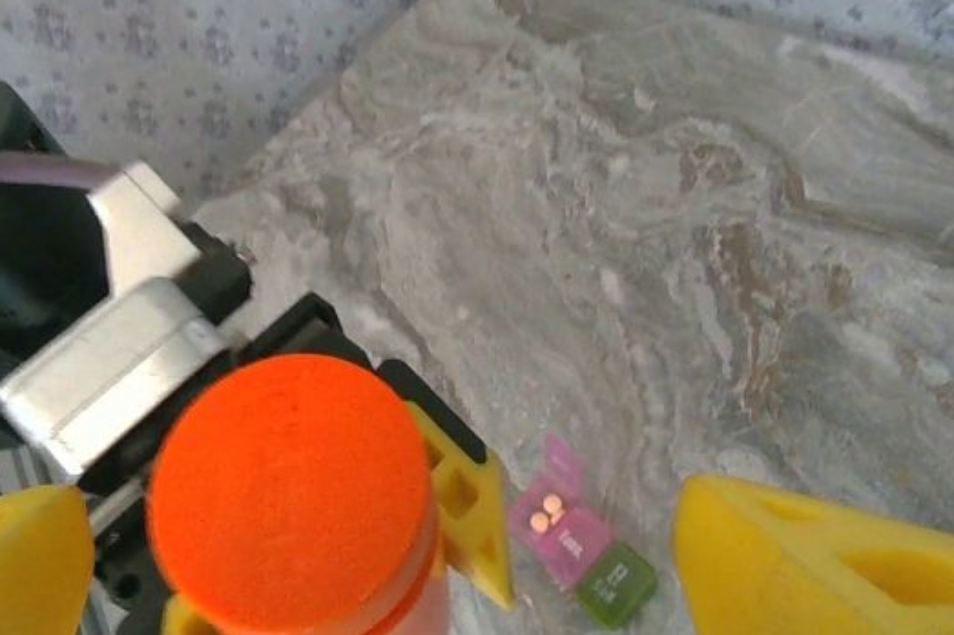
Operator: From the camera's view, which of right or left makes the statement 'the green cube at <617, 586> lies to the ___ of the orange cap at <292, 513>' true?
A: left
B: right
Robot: B: right
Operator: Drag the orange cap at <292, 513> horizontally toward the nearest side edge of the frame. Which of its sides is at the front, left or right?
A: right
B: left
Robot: B: left
